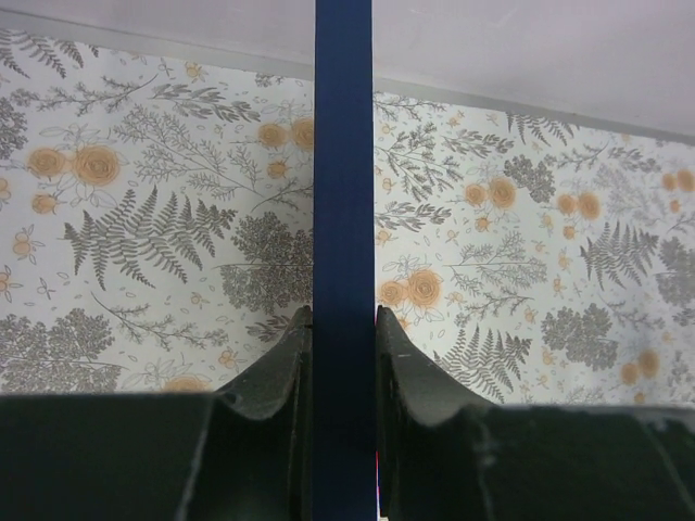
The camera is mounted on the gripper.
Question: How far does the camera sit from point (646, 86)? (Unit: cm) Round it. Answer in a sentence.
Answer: The depth of point (646, 86) is 55 cm.

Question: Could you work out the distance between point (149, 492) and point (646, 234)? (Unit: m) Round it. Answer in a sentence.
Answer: As the crow flies, point (149, 492) to point (646, 234) is 0.75 m.

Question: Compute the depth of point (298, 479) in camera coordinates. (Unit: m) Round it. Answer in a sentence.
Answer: Looking through the camera, point (298, 479) is about 0.09 m away.

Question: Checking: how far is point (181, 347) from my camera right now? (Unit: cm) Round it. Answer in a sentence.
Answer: Measured from the camera, point (181, 347) is 41 cm away.

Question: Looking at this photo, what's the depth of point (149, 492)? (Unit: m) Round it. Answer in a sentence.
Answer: Seen from the camera, point (149, 492) lies at a depth of 0.03 m.

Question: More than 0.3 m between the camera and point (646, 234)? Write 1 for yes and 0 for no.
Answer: 1

